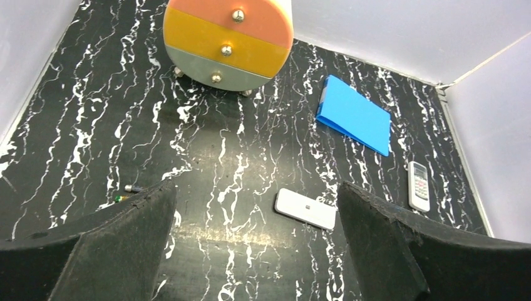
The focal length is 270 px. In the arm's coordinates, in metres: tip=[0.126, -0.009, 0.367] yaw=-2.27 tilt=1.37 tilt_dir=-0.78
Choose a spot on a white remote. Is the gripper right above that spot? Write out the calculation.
White remote: pixel (297, 206)
Where the gripper would land: (180, 256)
Gap right in the picture ≈ 0.213 m
Gap up in the picture ≈ 0.101 m
Picture right, in the arm's axes = (cos(yaw), sin(yaw)) = (cos(-2.27), sin(-2.27)) = (-0.644, -0.765)
Picture up, in the arm's axes = (-sin(yaw), cos(yaw)) = (0.765, -0.644)
Move = gap right × picture right + gap up × picture up = 0.213 × (-0.644, -0.765) + 0.101 × (0.765, -0.644) = (-0.060, -0.228) m
Target = tip + move = (0.126, -0.009) + (-0.060, -0.228) = (0.066, -0.237) m
Distance to move = √((-0.060)² + (-0.228)²) = 0.236 m
Lined up (within 0.02 m)? 0.236 ≥ 0.02, so no
